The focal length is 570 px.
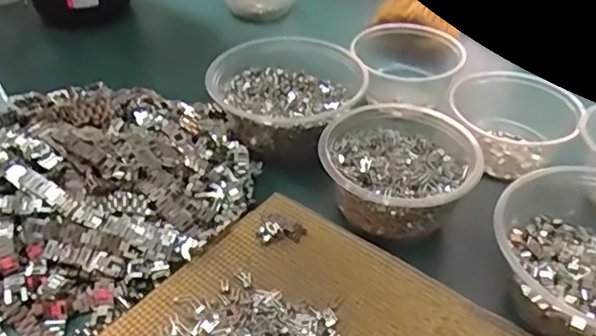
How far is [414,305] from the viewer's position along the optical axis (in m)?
0.368

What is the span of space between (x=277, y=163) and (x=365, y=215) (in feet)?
0.332

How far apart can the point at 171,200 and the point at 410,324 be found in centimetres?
18.3

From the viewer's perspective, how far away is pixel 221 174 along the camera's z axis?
1.462 feet

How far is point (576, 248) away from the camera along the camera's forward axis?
1.237 ft

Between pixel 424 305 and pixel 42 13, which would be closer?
pixel 424 305

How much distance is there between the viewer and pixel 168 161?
41.7cm

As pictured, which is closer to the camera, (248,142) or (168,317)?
(168,317)

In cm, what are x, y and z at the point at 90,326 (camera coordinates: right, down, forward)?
(-13.0, 9.9, 35.7)

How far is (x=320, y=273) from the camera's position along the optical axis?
386 millimetres

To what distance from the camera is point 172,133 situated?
0.459 meters

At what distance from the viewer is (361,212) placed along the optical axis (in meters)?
0.395

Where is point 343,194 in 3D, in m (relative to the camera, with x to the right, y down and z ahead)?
(0.032, 0.019, 0.407)

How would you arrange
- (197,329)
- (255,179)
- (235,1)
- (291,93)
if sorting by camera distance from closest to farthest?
(197,329) → (255,179) → (291,93) → (235,1)

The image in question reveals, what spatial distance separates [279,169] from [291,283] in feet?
0.373

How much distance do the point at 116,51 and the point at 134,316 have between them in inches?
17.76

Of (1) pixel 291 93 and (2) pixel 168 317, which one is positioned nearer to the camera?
(2) pixel 168 317

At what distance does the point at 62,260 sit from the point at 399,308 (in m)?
0.221

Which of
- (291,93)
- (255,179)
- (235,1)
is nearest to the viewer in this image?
(255,179)

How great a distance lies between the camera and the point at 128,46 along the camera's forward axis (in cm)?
72.9

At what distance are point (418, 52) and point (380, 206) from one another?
0.886ft

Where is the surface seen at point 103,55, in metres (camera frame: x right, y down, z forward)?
(-0.243, -0.141, 0.710)

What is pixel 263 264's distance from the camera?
0.392 m
